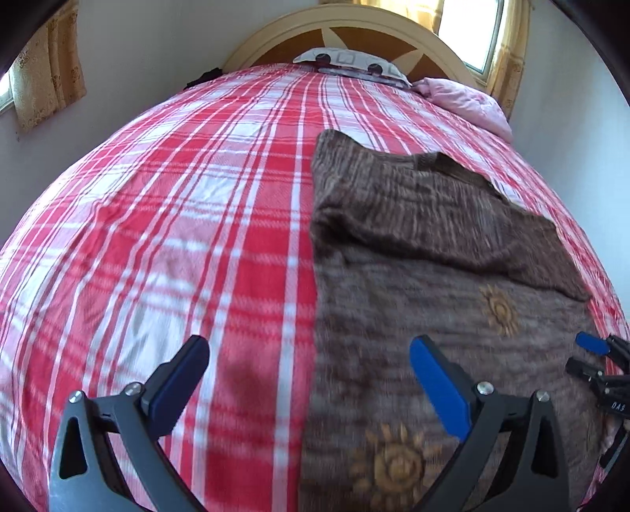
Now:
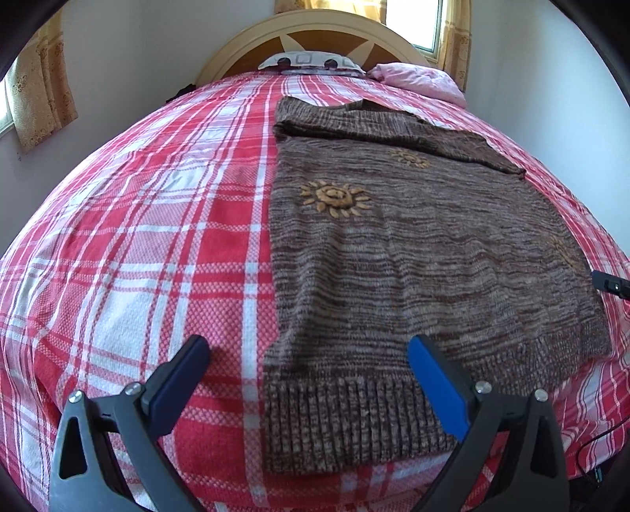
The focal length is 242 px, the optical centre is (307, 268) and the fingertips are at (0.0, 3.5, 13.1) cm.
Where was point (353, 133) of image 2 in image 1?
[440, 250]
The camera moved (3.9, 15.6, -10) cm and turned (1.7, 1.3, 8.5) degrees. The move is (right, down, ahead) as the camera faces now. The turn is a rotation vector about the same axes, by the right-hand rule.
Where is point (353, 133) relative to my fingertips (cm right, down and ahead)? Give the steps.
Same point in image 1: (440, 250)
Lens distortion: too large to triangulate
Estimated depth ≈ 27.7 cm
Right of the camera ≈ 6.1 cm
Down from the camera ≈ -17.7 cm
Offset = (right, down, depth) - fingertips = (6.1, -17.7, 27.7) - (0.0, 3.5, 13.1) = (6.1, -21.2, 14.6) cm
Between the fingers? no
